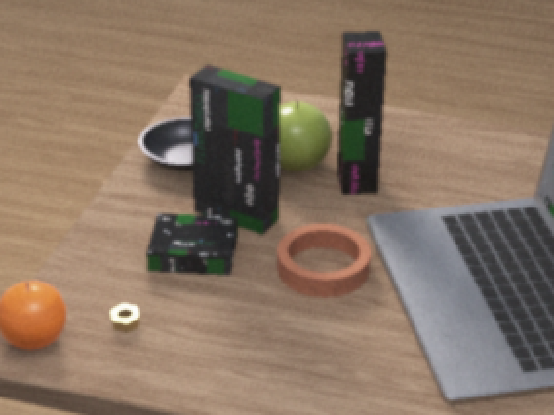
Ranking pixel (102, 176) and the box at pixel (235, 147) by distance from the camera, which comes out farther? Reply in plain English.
Pixel (102, 176) is the more distant one.
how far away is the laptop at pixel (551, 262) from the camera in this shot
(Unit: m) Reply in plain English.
Looks like 1.37 m.
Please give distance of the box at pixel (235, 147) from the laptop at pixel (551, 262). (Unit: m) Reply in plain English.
It comes to 0.36 m.
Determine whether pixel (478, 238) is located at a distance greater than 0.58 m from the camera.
yep
